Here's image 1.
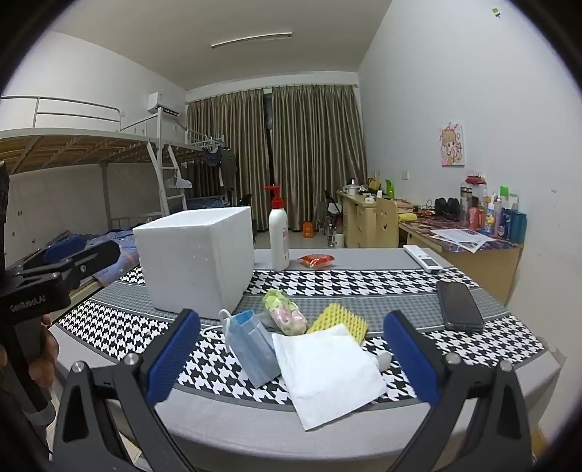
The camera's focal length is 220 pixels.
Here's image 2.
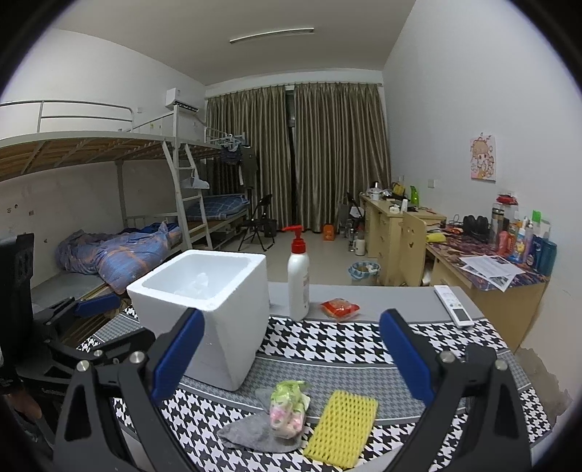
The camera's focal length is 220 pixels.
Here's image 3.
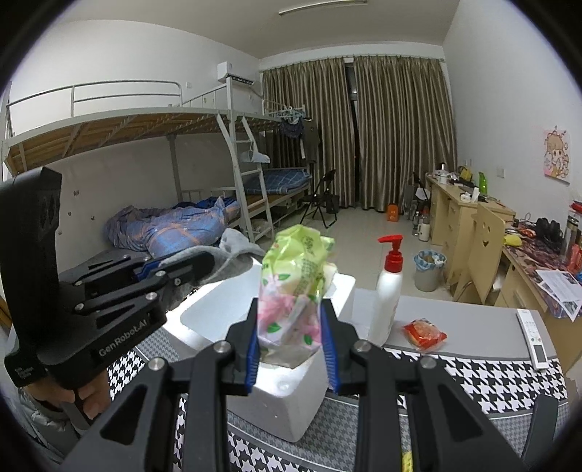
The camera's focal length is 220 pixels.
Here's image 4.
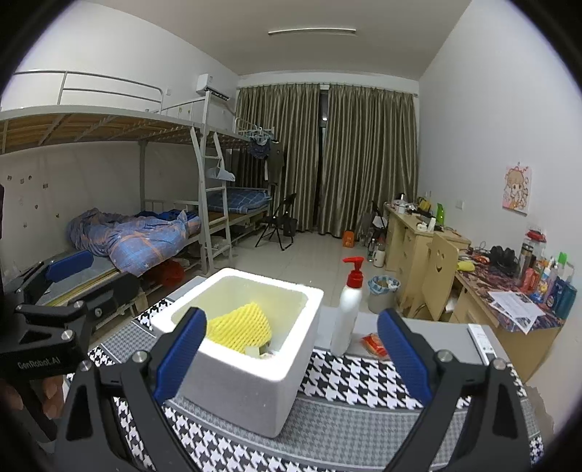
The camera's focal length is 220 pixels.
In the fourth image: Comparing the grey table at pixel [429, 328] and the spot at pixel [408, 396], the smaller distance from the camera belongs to the spot at pixel [408, 396].
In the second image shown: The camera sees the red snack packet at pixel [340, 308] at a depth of 458 millimeters.
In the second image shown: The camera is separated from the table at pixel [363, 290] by 572 millimeters.
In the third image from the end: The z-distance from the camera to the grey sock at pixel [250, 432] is 209 millimeters.
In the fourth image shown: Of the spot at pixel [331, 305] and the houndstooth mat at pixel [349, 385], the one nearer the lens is the houndstooth mat at pixel [349, 385].
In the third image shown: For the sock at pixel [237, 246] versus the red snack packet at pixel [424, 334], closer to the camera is the sock.
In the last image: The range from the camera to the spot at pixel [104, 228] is 1319 millimeters.
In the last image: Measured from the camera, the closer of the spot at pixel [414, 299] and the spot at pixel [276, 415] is the spot at pixel [276, 415].
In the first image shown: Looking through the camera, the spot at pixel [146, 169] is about 2770 millimeters away.
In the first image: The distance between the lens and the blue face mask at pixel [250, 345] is 212 millimeters.
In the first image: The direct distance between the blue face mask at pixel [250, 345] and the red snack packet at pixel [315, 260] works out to 345 millimeters.
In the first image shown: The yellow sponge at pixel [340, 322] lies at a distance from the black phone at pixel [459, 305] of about 232 millimeters.
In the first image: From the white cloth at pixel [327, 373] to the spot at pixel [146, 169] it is 3673 millimeters.
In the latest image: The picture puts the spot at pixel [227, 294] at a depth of 348 millimeters.
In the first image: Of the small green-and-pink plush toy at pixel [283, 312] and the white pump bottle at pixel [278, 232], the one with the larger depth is the white pump bottle.
